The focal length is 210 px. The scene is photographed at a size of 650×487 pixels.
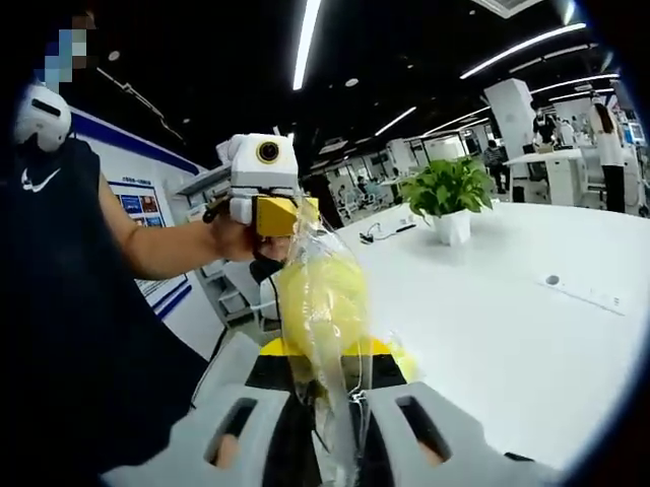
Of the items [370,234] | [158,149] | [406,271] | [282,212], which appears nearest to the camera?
[282,212]

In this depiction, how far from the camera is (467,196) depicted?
59.8 cm

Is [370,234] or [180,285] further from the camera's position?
[180,285]

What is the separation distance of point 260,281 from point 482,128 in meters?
5.973

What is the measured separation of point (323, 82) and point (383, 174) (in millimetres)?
3140

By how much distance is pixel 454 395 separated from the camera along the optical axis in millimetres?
219

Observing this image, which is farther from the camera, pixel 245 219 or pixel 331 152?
pixel 331 152

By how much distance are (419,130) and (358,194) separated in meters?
2.476

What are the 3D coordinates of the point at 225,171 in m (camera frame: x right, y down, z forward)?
(-1.240, -0.837, 2.344)

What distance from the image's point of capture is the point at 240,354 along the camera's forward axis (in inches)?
12.80

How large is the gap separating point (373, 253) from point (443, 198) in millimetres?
478

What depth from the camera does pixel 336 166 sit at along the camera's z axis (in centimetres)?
544.5

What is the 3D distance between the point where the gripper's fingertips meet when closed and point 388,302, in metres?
0.477

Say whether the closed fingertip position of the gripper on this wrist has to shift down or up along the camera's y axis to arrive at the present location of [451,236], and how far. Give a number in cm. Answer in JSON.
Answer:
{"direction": "up", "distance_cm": 6.6}

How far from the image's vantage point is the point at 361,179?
5.433m

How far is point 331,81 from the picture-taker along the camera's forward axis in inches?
106.79

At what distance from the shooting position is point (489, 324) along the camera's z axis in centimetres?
31.7

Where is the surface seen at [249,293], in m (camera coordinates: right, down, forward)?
(-0.554, 0.388, 1.436)

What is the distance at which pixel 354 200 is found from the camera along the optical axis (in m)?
5.546

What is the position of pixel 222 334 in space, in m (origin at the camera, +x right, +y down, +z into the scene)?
(-1.289, 1.177, 2.256)

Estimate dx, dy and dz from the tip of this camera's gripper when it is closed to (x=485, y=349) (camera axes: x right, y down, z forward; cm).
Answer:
(27.6, 14.3, 14.0)

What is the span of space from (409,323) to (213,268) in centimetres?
254.3

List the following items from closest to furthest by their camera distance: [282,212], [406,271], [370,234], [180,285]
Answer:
[282,212], [406,271], [370,234], [180,285]

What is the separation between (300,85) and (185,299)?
305.3cm

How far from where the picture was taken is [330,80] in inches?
105.52

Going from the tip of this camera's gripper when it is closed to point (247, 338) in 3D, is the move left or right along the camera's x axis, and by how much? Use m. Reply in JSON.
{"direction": "left", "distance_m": 0.167}

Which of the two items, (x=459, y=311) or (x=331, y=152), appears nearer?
(x=459, y=311)
